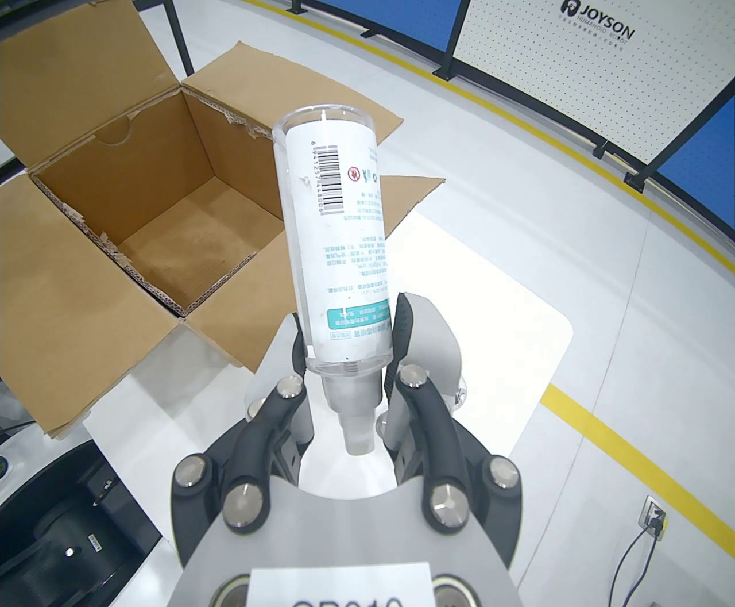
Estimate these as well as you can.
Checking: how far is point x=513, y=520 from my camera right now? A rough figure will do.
Roughly 61 mm.
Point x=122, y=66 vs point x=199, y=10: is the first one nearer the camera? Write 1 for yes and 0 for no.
1
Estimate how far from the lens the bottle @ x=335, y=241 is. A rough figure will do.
Roughly 96 mm.
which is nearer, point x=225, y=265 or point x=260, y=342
Point x=260, y=342.
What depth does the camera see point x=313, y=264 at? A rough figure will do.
Roughly 98 mm.
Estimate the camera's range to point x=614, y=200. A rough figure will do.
Roughly 1563 mm.
